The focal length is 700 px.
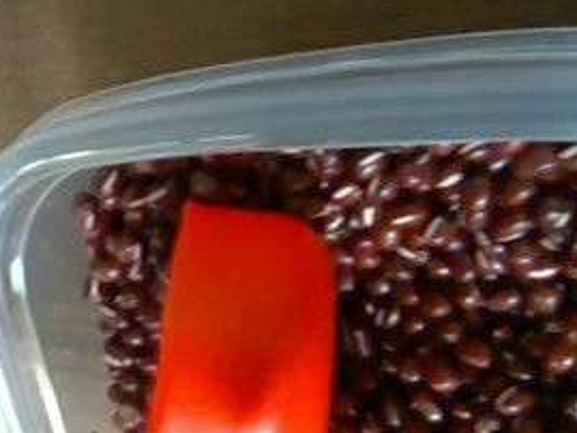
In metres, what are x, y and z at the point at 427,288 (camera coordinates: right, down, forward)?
(0.024, 0.013, 0.127)

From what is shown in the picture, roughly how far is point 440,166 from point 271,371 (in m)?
0.04

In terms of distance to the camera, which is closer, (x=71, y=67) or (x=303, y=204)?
(x=303, y=204)

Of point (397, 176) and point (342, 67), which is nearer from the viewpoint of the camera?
point (342, 67)

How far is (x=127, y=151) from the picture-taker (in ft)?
0.35

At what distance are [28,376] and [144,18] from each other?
9.4cm

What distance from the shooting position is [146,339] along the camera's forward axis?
14.2cm

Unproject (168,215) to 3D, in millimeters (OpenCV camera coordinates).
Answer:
(-22, 0, 128)

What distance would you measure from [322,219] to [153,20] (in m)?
0.08

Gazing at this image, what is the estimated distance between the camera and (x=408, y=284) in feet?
0.41

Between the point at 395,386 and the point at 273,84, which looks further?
the point at 395,386

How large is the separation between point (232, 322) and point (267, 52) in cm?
8.0

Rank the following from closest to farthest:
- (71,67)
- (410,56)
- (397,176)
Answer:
(410,56), (397,176), (71,67)

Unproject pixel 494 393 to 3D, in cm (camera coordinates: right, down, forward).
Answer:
(3.6, 3.2, 12.9)

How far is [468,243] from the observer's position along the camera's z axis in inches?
4.79

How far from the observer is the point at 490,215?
0.12 metres

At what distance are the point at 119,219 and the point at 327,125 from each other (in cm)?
5.4

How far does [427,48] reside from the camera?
91 mm

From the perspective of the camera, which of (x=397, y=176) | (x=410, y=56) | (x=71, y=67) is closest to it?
(x=410, y=56)

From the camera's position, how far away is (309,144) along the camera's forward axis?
99mm

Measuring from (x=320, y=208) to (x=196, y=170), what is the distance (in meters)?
0.02

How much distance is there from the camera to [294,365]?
0.12 meters

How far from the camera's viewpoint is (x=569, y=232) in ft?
0.38
